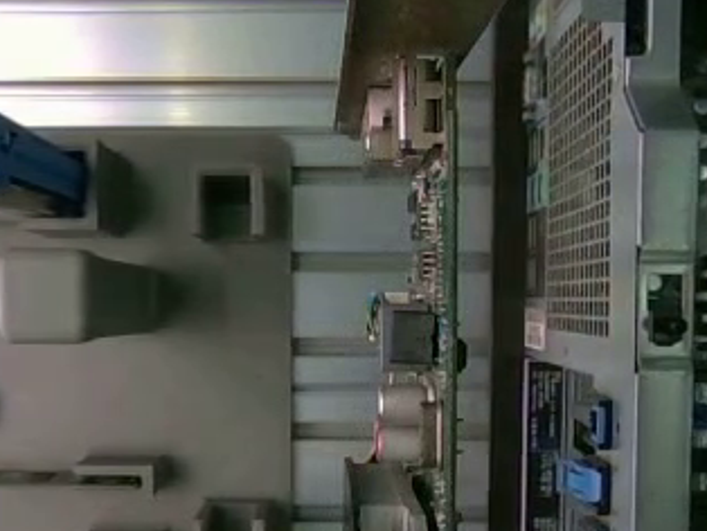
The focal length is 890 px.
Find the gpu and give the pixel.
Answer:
[419,370]

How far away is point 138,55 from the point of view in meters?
0.42

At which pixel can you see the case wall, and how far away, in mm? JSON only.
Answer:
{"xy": [582, 100], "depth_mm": 311}

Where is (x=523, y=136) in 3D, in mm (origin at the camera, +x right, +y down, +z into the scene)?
(75, -57, 401)

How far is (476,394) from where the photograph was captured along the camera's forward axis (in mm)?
410

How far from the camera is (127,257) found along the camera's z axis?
0.41 metres

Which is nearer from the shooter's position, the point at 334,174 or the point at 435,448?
the point at 435,448

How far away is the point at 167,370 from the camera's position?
1.341ft

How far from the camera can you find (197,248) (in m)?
0.41

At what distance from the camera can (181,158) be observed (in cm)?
41.4

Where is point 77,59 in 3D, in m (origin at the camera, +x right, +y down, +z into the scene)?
(-0.128, -0.095, 0.420)

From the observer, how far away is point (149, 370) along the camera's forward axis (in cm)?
40.9

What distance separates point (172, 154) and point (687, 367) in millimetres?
256

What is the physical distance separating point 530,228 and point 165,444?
0.634ft

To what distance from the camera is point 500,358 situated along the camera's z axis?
1.307 ft

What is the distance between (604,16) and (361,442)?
0.736 feet

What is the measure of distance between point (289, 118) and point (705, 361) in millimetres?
218

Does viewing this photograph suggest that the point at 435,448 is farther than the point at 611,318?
No
